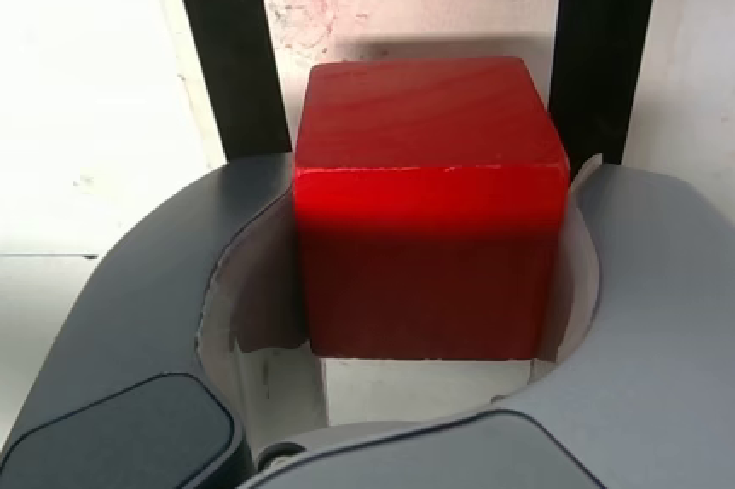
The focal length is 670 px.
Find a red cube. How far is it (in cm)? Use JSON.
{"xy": [432, 179], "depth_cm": 9.6}
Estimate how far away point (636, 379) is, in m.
0.065
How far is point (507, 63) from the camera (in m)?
0.123
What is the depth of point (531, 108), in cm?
10.7
